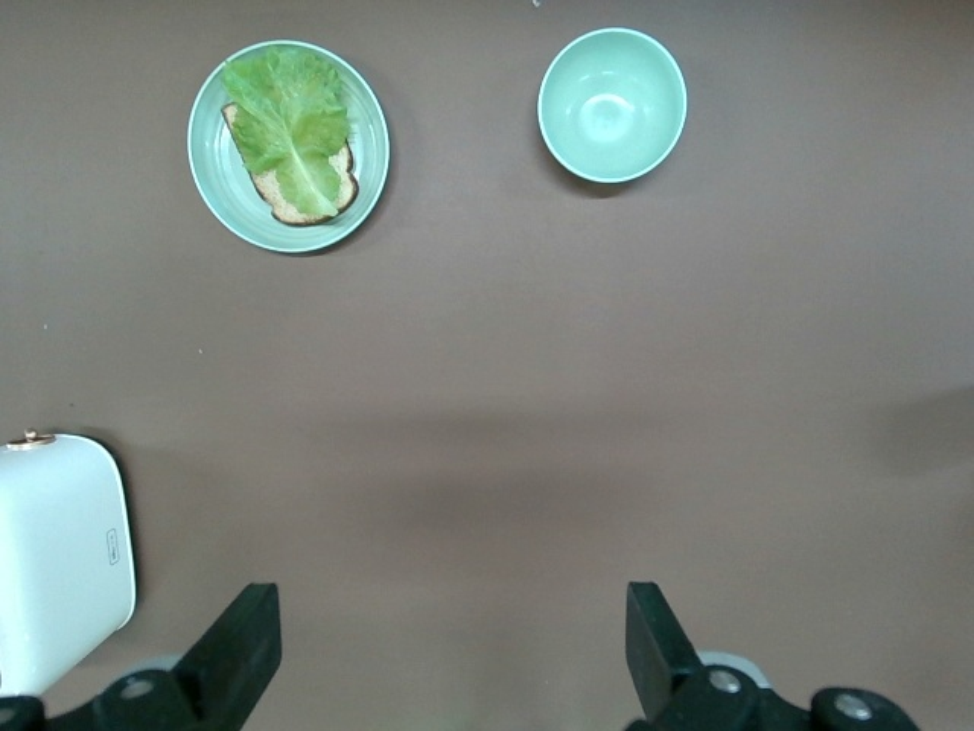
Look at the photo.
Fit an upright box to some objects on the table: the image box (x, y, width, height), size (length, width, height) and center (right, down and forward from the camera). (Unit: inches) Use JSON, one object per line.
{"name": "mint green bowl", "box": [537, 27, 149, 156], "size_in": [5.3, 5.1, 1.7], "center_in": [4.6, -9.6, 22.4]}
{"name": "light green plate", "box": [187, 40, 203, 213], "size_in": [7.8, 7.7, 0.8], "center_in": [-7.8, -8.5, 23.3]}

